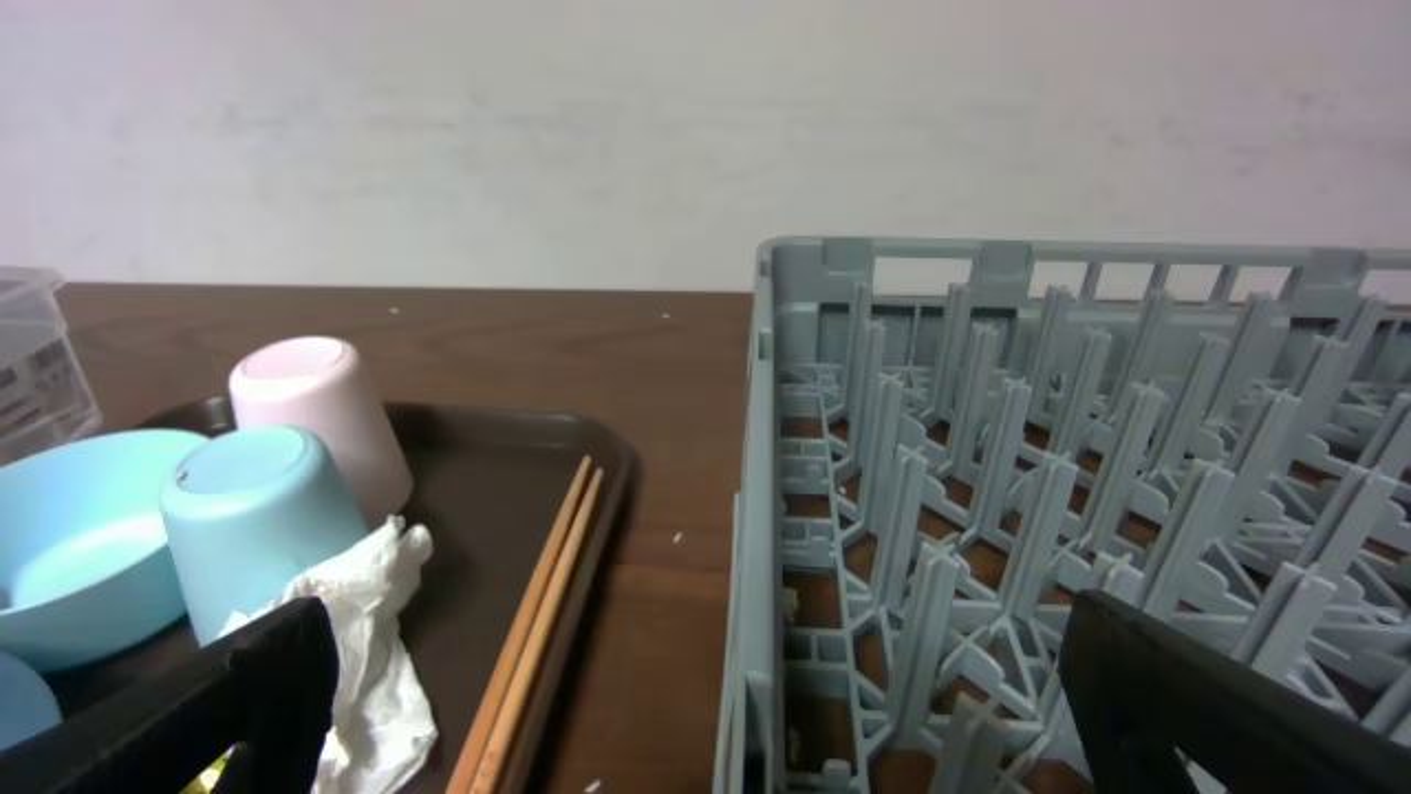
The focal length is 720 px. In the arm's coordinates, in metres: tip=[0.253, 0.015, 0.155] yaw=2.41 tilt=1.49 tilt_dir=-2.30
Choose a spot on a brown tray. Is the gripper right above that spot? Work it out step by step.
Brown tray: pixel (492, 459)
Spot straight below the gripper: below the picture
Error right in the picture ≈ -0.122 m
Error up in the picture ≈ 0.269 m
Picture right, in the arm's axes = (cos(yaw), sin(yaw)) = (cos(2.41), sin(2.41)) = (-0.744, 0.668)
Picture up, in the arm's axes = (-sin(yaw), cos(yaw)) = (-0.668, -0.744)
Move = error right · picture right + error up · picture up = -0.122 · (-0.744, 0.668) + 0.269 · (-0.668, -0.744) = (-0.089, -0.282) m
New position = tip + move = (0.253, 0.015) + (-0.089, -0.282) = (0.164, -0.267) m
Length of the move = √((-0.089)² + (-0.282)²) = 0.296 m
Lined up (within 0.02 m)? 0.296 ≥ 0.02, so no
